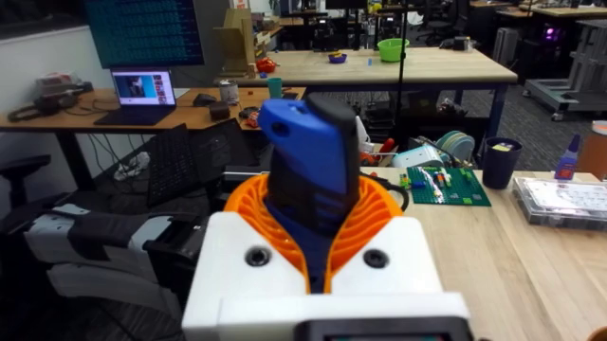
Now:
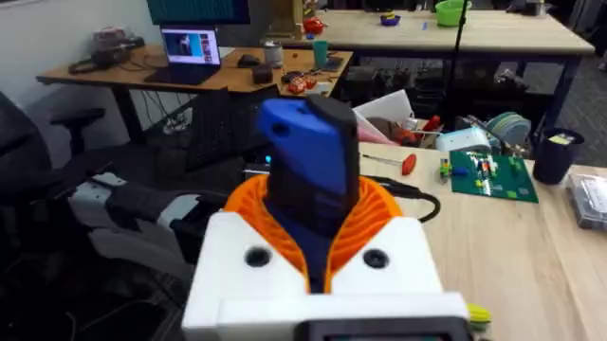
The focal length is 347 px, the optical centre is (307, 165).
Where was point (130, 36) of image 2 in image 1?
[77, 81]
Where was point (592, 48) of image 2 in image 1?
[515, 76]
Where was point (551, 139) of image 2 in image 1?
[494, 147]
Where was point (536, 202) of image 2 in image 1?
[489, 205]
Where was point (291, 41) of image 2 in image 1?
[245, 80]
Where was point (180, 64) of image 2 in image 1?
[133, 106]
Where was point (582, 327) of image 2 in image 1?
[545, 311]
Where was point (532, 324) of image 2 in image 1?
[502, 314]
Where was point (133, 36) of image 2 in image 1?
[80, 81]
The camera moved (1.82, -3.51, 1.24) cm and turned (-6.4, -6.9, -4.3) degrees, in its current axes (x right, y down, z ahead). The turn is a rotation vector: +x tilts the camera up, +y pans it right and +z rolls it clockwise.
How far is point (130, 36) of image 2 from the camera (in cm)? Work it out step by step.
Same point in image 1: (77, 81)
Lens distortion: small
Corrected for the turn = (77, 81) rotated by (6.4, 6.9, 4.3) degrees = (134, 31)
Shift in y = 31 - 36 = -5 px, too small to triangulate
Depth by eye ≈ 224.6 cm
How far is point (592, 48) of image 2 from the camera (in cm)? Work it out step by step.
Same point in image 1: (515, 76)
Lens distortion: small
Corrected for the turn = (515, 76) rotated by (6.4, 6.9, 4.3) degrees = (594, 43)
Shift in y = 43 - 48 = -5 px, too small to triangulate
Depth by eye ≈ 178.6 cm
